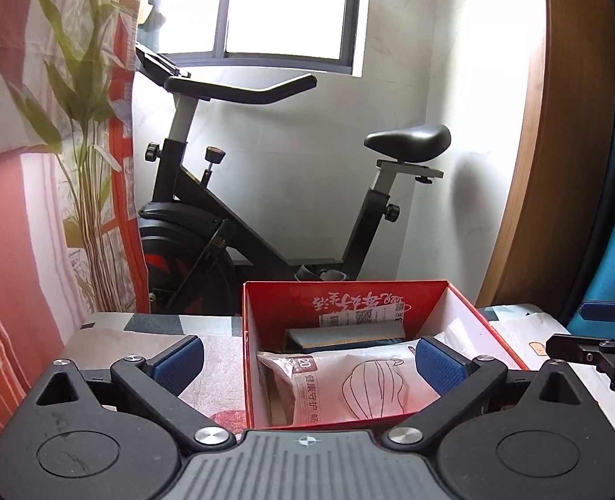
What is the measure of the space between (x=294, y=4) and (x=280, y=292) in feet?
3.849

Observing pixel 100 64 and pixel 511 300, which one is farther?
pixel 511 300

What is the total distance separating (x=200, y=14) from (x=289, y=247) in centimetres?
100.7

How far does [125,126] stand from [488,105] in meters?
0.901

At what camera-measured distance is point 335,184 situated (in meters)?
1.172

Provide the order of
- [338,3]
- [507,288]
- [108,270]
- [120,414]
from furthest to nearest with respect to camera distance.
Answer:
1. [338,3]
2. [507,288]
3. [108,270]
4. [120,414]

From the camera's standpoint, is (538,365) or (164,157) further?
(164,157)

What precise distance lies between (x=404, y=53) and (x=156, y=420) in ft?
4.126

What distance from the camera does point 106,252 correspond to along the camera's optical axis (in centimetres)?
57.2

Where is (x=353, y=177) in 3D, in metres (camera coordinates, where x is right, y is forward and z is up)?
(0.168, 1.169, 0.265)

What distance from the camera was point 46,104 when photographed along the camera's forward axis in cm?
31.8

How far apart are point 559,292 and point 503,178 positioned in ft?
1.242

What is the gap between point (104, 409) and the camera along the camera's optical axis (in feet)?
0.196

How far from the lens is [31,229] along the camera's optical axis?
0.329 metres

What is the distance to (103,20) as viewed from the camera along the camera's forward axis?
394mm

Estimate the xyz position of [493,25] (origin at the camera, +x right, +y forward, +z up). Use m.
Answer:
(0.510, 0.639, 0.625)

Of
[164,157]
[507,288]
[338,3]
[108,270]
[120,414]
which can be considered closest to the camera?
[120,414]

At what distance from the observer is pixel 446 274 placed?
3.174 ft

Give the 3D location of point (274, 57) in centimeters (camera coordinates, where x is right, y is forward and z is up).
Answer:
(-12.3, 108.5, 72.6)

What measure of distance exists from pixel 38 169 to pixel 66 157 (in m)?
0.083

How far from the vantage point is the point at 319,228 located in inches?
48.42

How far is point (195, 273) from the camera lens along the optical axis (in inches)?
35.35

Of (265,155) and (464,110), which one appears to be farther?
(265,155)
